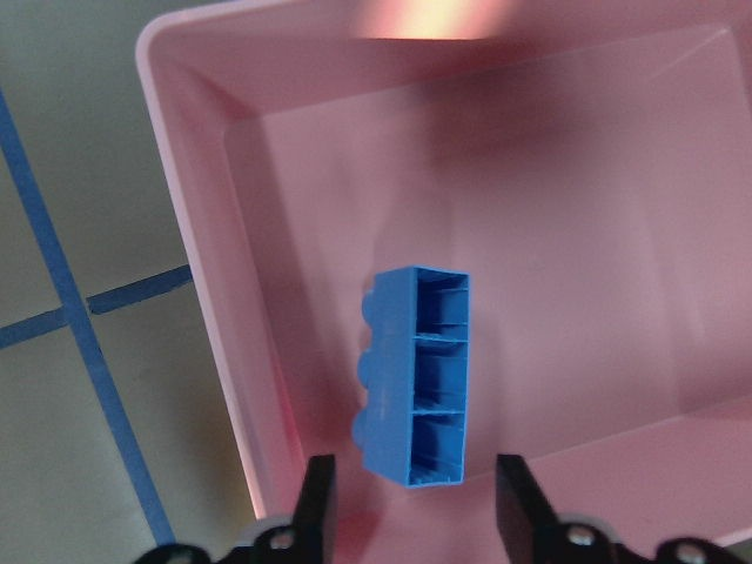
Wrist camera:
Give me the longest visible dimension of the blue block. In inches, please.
3.8
